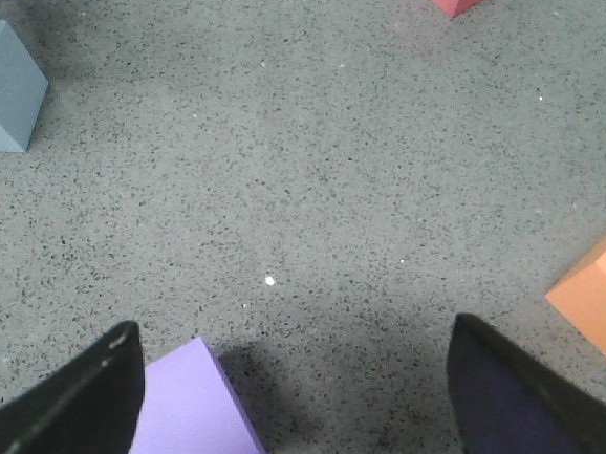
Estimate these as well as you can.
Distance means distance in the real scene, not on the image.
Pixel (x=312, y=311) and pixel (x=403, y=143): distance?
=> 13.6 cm.
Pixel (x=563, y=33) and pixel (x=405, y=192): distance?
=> 19.3 cm.
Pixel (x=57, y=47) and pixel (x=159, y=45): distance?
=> 7.7 cm.
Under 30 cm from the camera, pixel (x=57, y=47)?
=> No.
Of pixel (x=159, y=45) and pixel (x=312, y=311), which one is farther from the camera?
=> Pixel (x=159, y=45).
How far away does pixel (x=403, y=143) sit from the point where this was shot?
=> 36.0 cm.
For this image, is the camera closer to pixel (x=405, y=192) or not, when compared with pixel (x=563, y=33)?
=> Yes.
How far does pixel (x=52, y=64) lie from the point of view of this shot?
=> 38.2 cm.
